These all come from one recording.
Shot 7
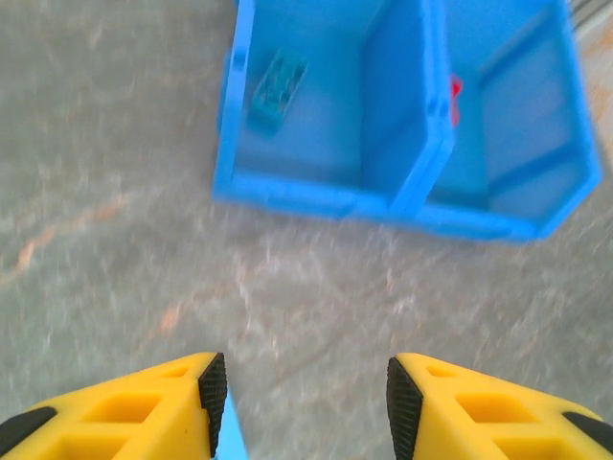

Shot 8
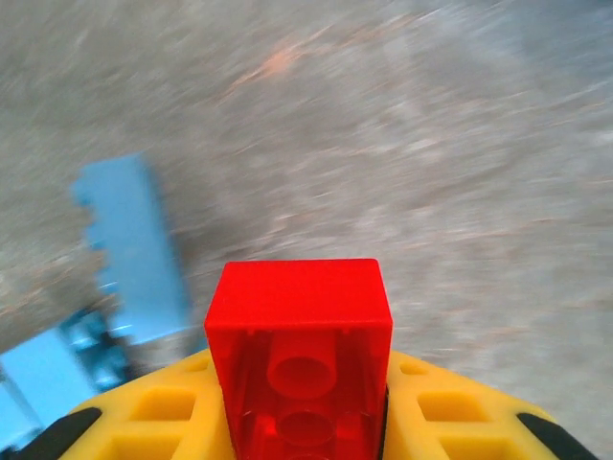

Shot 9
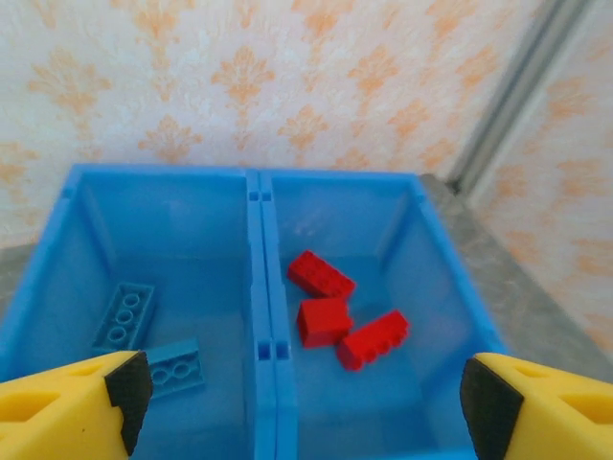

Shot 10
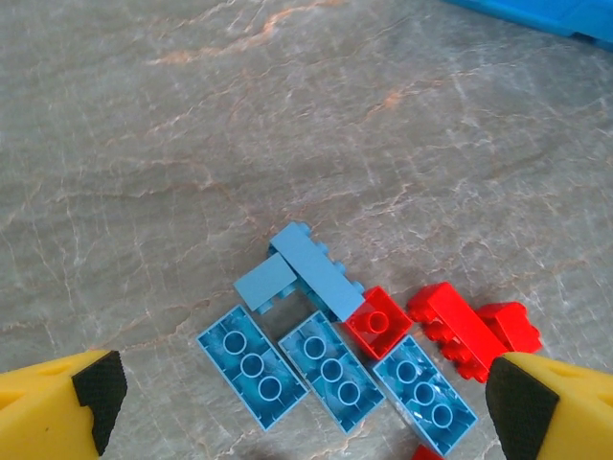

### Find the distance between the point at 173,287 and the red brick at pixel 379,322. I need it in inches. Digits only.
5.1

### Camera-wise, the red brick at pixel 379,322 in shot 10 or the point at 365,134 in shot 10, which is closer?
red brick at pixel 379,322 in shot 10

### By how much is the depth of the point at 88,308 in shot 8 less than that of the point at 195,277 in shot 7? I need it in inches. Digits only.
6.0

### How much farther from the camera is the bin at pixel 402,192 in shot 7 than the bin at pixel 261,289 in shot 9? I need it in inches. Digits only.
1.6

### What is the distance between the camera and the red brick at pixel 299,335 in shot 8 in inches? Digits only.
2.6

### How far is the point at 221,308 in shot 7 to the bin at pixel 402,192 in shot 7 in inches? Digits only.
6.7

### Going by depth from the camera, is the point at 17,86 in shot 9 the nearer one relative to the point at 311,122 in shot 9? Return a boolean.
true

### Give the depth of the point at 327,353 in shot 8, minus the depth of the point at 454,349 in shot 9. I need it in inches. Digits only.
-8.4

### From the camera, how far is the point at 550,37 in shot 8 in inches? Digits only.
8.4

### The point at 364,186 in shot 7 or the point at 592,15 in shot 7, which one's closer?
point at 364,186 in shot 7

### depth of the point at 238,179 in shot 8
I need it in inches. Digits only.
6.6

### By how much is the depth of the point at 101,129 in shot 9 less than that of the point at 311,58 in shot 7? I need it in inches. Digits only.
2.0

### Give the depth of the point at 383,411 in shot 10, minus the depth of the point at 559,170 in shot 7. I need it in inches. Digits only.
-3.6

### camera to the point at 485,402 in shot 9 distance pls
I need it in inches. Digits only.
3.3

